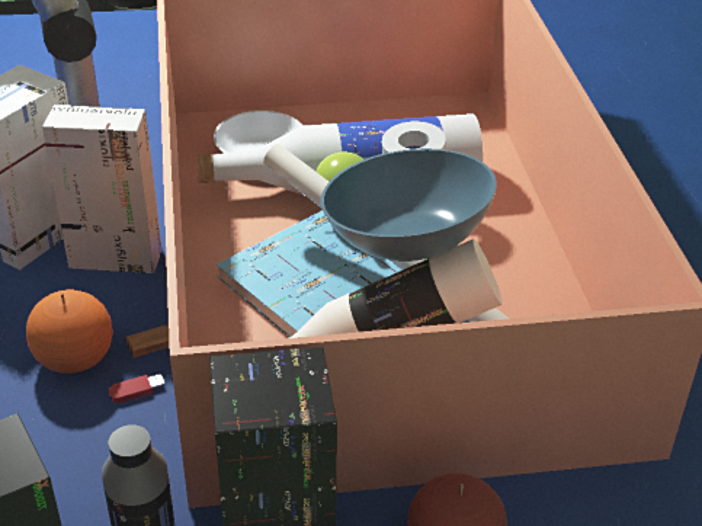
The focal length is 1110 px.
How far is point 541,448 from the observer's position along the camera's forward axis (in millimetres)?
899

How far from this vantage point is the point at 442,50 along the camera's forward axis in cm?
133.3

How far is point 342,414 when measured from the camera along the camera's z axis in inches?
33.01

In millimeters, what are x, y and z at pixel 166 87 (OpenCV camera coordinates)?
(-176, -167, 1055)

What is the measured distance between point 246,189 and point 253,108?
0.554 feet

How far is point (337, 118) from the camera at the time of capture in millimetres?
1330

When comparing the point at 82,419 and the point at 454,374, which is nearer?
the point at 454,374

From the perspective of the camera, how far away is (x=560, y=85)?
1.109 meters

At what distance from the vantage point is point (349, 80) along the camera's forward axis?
134.0 centimetres

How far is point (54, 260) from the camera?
1.118 m

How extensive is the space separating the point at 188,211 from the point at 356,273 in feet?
0.712

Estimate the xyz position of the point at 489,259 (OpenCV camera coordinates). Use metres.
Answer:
(0.140, -0.004, 1.127)

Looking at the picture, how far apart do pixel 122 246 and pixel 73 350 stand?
16.1 centimetres

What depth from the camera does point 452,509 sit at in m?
0.804

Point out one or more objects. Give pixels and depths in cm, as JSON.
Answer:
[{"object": "bowl", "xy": [409, 202], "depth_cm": 99.1}, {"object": "block", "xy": [148, 340], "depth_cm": 101.4}]

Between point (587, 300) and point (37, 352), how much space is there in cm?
51.9
